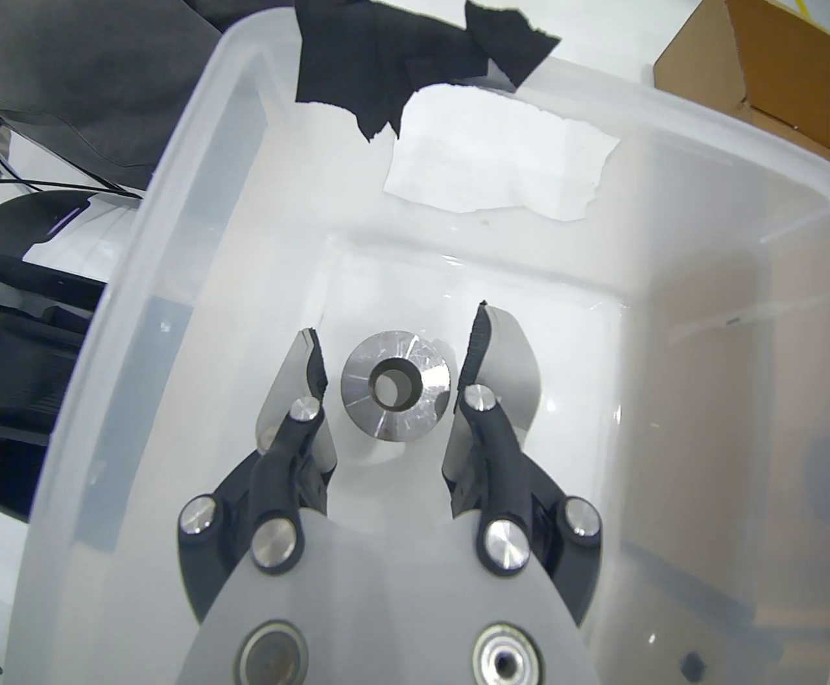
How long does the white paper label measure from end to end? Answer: 0.070m
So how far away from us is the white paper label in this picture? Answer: 0.104m
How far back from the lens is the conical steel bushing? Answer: 0.105m
